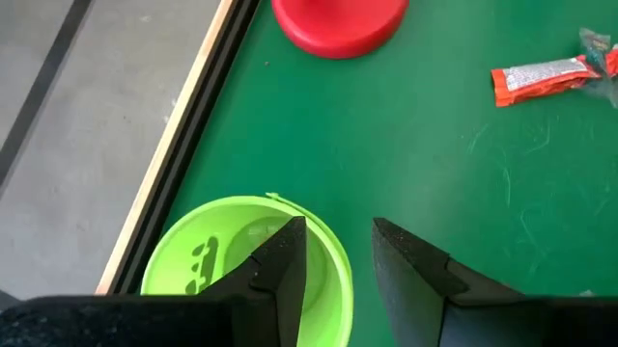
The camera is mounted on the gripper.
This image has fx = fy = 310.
What width must the gripper clear to close on the orange-red candy packet at [528, 81]?
a) 0.093 m
b) 0.159 m
c) 0.032 m
d) 0.054 m
Answer: c)
Please report the distance between the lens and the orange-red candy packet at [528, 81].
a) 0.196 m
b) 0.311 m
c) 0.784 m
d) 0.494 m
Answer: b)
